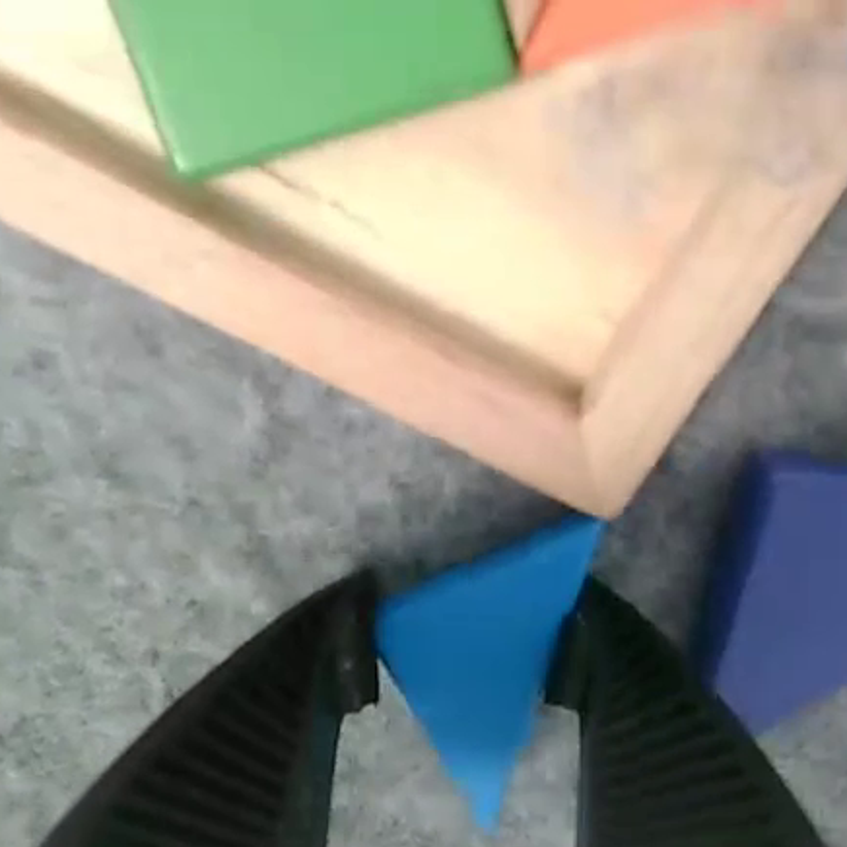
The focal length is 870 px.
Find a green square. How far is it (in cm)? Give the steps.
Location: (315, 65)
Edge pixels: (142, 89), (486, 89)
Span in pixels = 486 - 142 = 344 px
True span: about 3.4 cm
Distance from the camera = focal length * true span / span in pixels = 870 * 3.4 / 344 = 8.6 cm
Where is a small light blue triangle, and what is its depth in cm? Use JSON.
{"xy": [478, 651], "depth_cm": 11.6}
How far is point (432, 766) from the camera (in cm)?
13.2
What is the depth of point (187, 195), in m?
0.095
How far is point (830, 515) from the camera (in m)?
0.106
